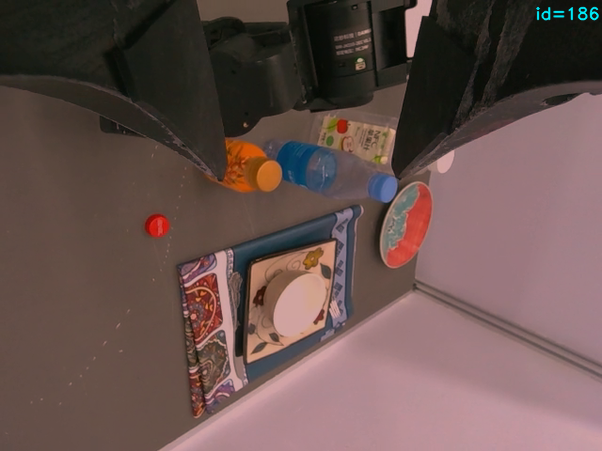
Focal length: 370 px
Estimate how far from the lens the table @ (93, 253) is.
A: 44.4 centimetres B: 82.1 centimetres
A: 44.4 centimetres

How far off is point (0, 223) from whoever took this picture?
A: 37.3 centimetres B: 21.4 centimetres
A: 37.3 centimetres

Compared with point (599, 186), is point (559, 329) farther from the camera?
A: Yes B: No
A: Yes

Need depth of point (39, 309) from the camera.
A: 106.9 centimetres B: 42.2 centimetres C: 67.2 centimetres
B: 42.2 centimetres

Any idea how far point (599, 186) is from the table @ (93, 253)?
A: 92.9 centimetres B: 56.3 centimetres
A: 92.9 centimetres

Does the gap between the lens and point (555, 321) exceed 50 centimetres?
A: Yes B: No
A: Yes

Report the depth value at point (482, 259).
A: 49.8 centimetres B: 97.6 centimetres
B: 97.6 centimetres

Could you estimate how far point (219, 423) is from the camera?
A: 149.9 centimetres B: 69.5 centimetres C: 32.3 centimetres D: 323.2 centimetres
B: 69.5 centimetres

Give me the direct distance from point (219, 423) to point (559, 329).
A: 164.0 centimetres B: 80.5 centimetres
B: 80.5 centimetres

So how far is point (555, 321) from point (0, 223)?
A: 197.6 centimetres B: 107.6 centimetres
B: 107.6 centimetres

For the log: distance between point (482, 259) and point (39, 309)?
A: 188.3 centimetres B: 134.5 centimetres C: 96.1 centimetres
C: 96.1 centimetres

